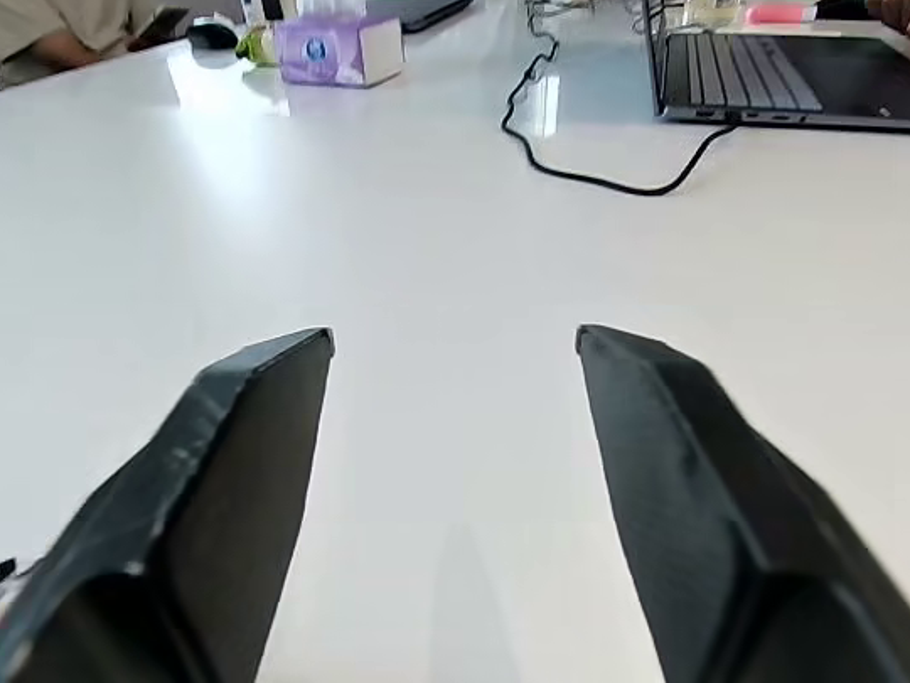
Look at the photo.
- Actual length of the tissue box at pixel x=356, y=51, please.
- 148mm.
